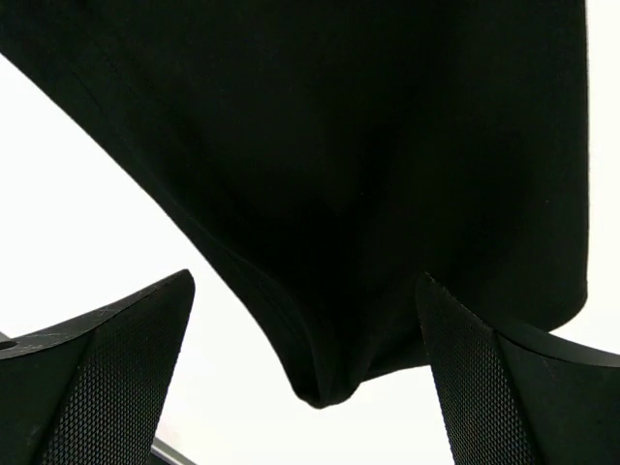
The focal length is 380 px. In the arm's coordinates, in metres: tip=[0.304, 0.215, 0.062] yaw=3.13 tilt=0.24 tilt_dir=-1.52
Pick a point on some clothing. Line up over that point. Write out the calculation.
Clothing: pixel (339, 149)
Where the gripper would land: (308, 216)
Error right in the picture ≈ 0.014 m
Error up in the picture ≈ 0.035 m
Picture right, in the arm's axes = (cos(yaw), sin(yaw)) = (cos(3.13), sin(3.13)) = (-1.000, 0.012)
Picture up, in the arm's axes = (-sin(yaw), cos(yaw)) = (-0.012, -1.000)
Move = error right * picture right + error up * picture up = 0.014 * (-1.000, 0.012) + 0.035 * (-0.012, -1.000) = (-0.014, -0.035) m
New position = tip + move = (0.304, 0.215) + (-0.014, -0.035) = (0.290, 0.180) m
Length of the move = sqrt((-0.014)^2 + (-0.035)^2) = 0.038 m
Already lined up (within 0.02 m)? 0.038 >= 0.02, so no
